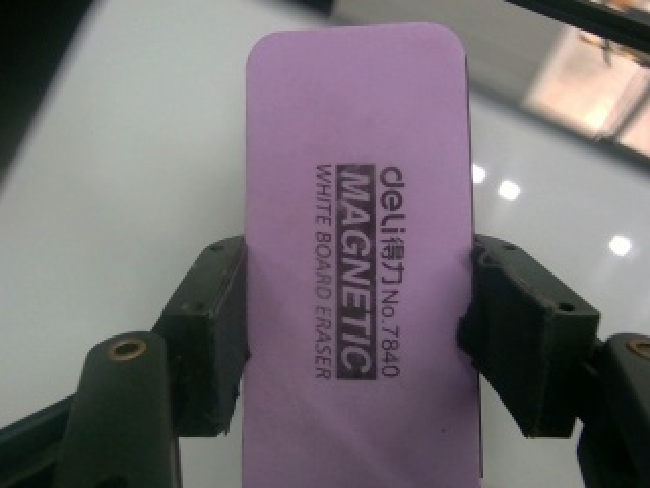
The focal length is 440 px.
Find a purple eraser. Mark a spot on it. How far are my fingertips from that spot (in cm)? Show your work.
Where the fingertips would meet: pixel (352, 277), depth: about 11.2 cm
Purple eraser: pixel (362, 415), depth: about 9.0 cm
Ahead = object depth - fingertip depth = 9.0 - 11.2 = -2.2 cm
Right of the fingertips: about 0.0 cm
Down from the fingertips: about 2.7 cm
Straight-line distance = sqrt(ahead^2 + right^2 + down^2) = sqrt((-2.2)^2 + 0.0^2 + 2.7^2) = 3.5 cm
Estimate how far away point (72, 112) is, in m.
0.167
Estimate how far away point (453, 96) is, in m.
0.089
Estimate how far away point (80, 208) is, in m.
0.161
